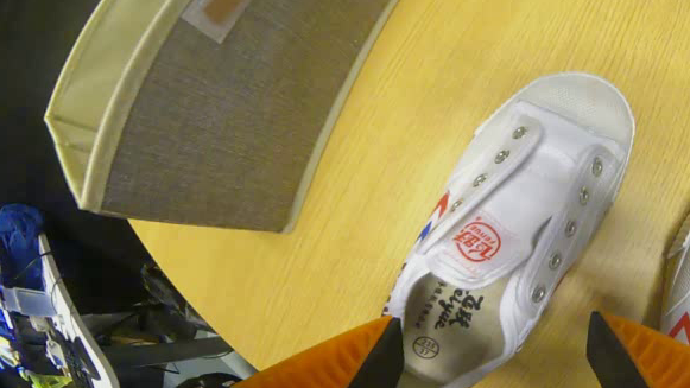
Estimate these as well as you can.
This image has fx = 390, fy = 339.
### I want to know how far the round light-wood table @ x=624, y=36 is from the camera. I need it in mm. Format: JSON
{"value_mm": 191}

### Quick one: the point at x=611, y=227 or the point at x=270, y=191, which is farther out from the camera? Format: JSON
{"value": "point at x=270, y=191"}

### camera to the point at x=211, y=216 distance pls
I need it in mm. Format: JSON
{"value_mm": 239}

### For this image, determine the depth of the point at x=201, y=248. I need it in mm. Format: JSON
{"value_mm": 378}

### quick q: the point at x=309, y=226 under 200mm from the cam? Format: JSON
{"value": false}

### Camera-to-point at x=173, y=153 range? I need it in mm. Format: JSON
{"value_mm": 197}

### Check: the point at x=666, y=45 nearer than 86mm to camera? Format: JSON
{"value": false}

